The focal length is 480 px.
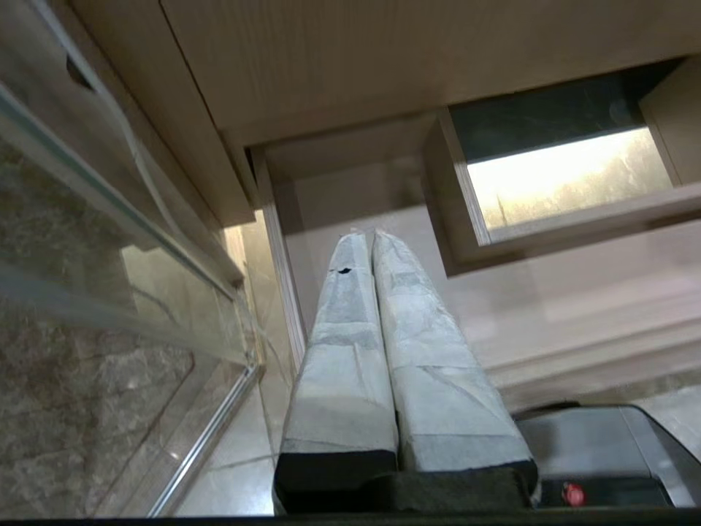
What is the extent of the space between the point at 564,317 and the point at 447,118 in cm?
33.4

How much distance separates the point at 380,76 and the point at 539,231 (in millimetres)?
282

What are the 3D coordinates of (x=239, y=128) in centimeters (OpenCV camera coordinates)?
(-12.1, -14.5, 50.2)

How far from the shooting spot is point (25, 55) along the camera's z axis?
27.2 cm

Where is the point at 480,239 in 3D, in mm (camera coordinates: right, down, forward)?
(156, -29, 581)

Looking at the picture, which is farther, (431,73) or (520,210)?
(520,210)

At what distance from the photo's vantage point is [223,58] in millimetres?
382

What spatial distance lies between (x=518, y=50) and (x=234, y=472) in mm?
740

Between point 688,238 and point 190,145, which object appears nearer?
point 190,145

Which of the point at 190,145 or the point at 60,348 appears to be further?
the point at 60,348

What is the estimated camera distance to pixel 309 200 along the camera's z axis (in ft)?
2.249

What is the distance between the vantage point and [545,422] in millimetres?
675

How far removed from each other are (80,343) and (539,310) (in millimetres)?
757

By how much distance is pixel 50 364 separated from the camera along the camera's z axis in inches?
30.64

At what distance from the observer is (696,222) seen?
29.51 inches

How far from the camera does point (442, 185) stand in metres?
0.649

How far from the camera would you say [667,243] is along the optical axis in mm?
737
